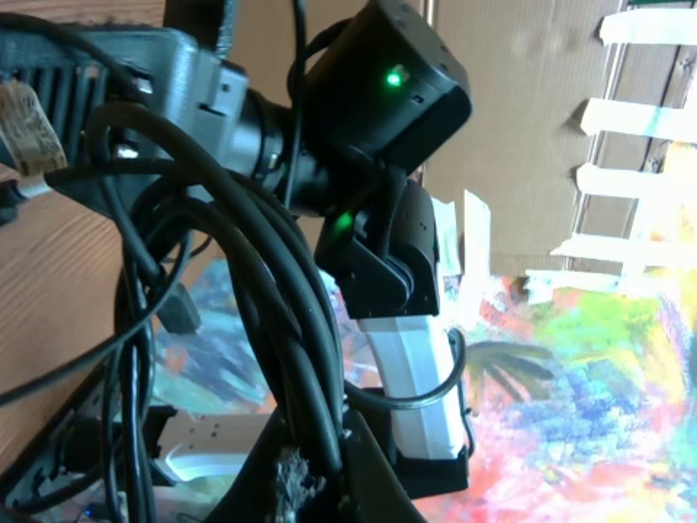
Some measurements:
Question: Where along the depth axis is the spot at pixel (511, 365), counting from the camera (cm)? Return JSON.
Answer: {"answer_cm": 113}

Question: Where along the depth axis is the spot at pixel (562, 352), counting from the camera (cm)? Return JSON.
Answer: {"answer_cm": 110}

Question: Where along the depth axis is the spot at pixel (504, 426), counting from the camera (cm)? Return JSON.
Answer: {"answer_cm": 121}

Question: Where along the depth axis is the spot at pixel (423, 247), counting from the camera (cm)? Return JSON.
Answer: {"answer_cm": 27}

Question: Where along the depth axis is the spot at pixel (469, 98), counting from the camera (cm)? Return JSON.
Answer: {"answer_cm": 23}

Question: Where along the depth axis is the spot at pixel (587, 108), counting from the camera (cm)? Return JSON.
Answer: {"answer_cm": 84}

